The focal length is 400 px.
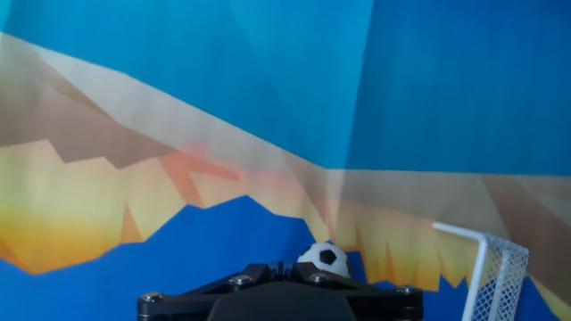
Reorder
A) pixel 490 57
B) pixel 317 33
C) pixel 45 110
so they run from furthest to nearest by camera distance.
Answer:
pixel 490 57 > pixel 317 33 > pixel 45 110

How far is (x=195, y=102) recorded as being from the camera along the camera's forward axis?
0.269 meters

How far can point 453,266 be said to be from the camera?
298 millimetres

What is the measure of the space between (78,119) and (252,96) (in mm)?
110

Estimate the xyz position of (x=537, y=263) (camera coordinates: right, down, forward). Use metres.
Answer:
(0.192, 0.082, 0.312)

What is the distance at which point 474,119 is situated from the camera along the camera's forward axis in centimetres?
30.7

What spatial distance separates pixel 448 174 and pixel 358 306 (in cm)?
21.2

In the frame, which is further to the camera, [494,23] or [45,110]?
[494,23]

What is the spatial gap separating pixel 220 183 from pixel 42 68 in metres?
0.131

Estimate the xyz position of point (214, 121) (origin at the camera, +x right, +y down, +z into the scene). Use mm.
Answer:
(-50, -24, 271)

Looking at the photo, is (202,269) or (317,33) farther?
(317,33)

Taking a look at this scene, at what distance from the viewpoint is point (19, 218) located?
0.245 metres

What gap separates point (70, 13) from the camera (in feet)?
0.836

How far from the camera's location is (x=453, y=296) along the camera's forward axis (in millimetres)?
297

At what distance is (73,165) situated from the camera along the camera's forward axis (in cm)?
25.2

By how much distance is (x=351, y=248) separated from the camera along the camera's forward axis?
28.4 cm

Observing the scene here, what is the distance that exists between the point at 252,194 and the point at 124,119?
0.313ft

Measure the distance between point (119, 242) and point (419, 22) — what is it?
26.1 cm

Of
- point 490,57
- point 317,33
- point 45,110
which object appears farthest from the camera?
point 490,57

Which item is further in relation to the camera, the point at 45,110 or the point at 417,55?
the point at 417,55

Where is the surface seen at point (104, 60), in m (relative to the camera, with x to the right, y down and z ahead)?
(-0.117, -0.062, 0.258)

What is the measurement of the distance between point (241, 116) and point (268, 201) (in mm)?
61

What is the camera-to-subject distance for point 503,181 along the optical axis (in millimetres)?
310
